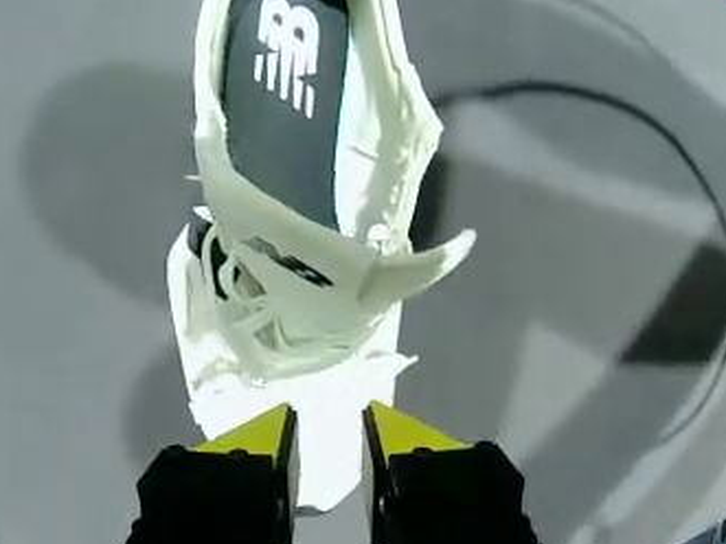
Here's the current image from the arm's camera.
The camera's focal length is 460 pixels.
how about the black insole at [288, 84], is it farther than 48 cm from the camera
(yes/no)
No
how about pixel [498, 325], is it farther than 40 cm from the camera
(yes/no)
No
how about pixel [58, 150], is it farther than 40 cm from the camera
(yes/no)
No
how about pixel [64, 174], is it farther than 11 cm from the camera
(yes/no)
Yes
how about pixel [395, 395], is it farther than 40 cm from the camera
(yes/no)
No
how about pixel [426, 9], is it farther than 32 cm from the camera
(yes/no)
No
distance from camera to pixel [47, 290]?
21.5 cm or so.
